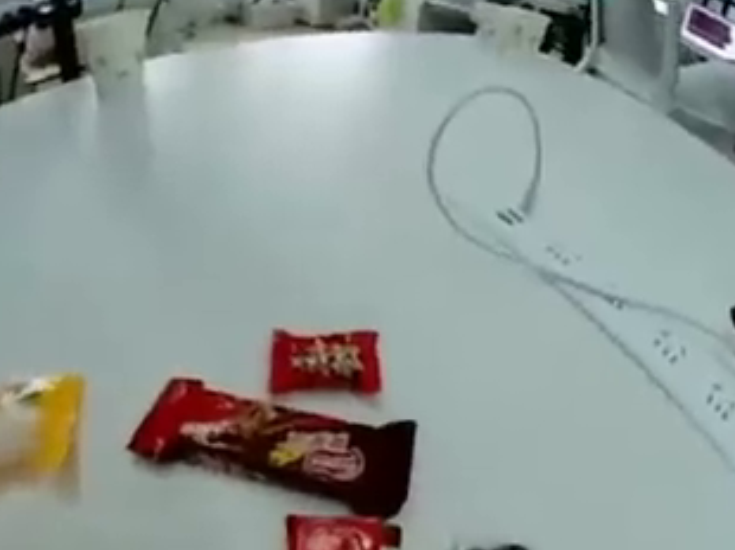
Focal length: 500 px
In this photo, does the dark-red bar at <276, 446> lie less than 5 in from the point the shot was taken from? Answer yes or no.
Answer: no
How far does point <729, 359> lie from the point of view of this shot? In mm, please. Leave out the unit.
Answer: 249
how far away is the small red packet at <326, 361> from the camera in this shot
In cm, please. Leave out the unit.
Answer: 19.0
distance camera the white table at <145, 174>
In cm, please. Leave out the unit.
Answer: 31.3
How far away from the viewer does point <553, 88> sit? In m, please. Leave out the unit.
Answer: 0.634
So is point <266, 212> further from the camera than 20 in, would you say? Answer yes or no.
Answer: no
